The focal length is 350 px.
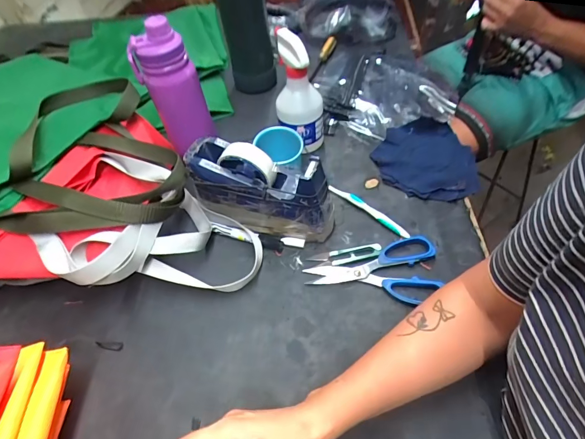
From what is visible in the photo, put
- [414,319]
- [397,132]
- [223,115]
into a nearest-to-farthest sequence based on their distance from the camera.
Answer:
[414,319]
[397,132]
[223,115]

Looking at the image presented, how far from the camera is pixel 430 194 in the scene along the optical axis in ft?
1.771

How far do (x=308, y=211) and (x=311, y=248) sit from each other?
0.222 feet

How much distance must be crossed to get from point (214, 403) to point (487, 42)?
1.006 metres

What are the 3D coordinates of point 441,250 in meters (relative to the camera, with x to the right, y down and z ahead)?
(0.204, 0.043, 0.479)

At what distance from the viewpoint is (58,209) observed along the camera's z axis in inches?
17.45

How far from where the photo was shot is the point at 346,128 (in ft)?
2.133

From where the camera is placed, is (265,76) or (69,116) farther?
(265,76)

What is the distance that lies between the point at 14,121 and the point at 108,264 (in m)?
0.297

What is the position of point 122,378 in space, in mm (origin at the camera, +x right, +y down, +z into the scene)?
(-199, 186, 412)

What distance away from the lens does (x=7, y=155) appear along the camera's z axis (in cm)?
47.7

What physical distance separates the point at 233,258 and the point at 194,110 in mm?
244

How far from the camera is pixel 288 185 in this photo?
0.476m

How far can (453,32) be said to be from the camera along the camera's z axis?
943mm

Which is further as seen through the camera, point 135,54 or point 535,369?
point 135,54

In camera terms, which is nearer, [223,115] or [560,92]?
[223,115]

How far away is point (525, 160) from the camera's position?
1.289 metres

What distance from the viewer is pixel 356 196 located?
0.539 metres

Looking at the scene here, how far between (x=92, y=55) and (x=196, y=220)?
0.639 meters

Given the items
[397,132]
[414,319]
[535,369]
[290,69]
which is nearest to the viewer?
[535,369]

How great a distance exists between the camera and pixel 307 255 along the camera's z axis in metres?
0.498

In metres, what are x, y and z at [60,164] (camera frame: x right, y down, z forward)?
(-0.349, -0.082, 0.530)

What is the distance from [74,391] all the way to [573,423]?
468 mm
